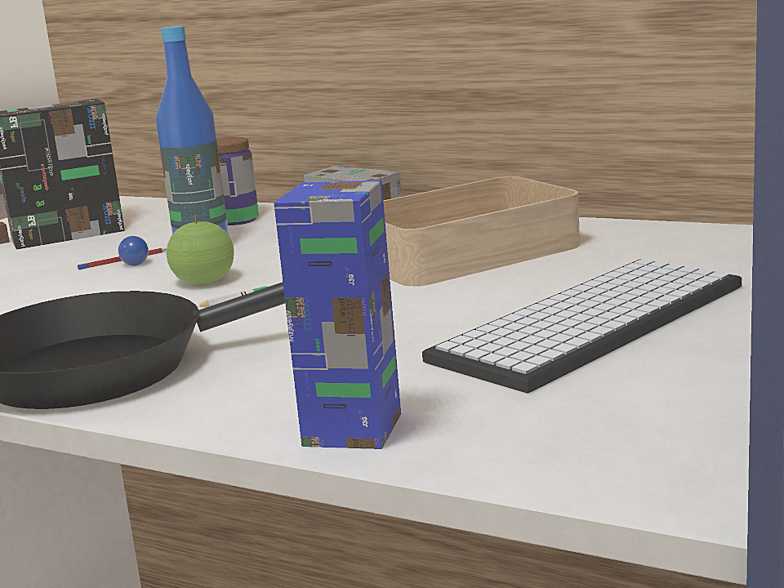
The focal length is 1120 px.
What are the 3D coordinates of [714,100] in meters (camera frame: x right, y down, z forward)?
(0.408, -0.245, 1.419)

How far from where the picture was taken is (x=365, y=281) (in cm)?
85.5

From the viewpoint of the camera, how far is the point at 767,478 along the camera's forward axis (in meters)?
0.687

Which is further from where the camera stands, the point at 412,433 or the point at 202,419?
the point at 202,419

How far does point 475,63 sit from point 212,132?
377mm

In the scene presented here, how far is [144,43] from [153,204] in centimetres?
26.1

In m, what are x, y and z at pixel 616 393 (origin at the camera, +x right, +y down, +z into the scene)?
(0.194, 0.086, 0.967)

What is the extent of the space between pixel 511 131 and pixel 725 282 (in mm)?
473

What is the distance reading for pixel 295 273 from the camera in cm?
86.6

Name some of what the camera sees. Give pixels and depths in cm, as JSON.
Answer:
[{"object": "keyboard", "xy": [580, 324], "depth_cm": 108.9}, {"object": "pencil", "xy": [114, 260], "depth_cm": 151.7}]

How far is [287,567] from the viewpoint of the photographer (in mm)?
2031

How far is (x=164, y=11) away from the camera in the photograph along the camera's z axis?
5.850ft

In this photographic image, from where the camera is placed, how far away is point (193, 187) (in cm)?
148.4

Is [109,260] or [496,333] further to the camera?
[109,260]

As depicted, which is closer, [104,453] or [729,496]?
[729,496]

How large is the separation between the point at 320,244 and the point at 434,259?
463 mm

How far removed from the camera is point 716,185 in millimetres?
1451

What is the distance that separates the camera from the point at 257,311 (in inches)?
45.06
